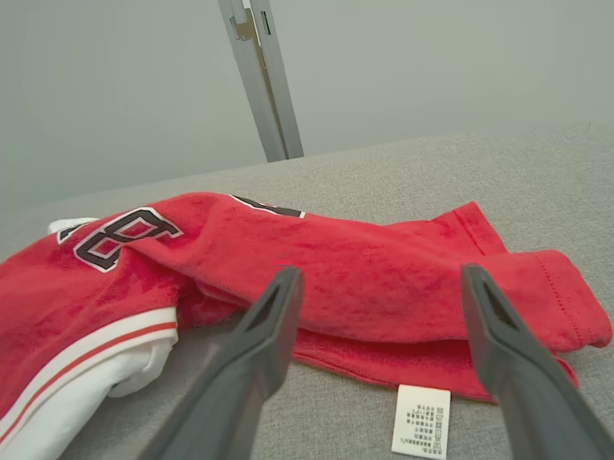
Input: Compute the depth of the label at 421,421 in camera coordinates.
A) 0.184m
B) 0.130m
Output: A)
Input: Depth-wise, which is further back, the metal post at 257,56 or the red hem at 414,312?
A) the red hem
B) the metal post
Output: B)
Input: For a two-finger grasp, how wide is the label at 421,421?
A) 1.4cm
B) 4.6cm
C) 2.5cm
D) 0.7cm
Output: C)
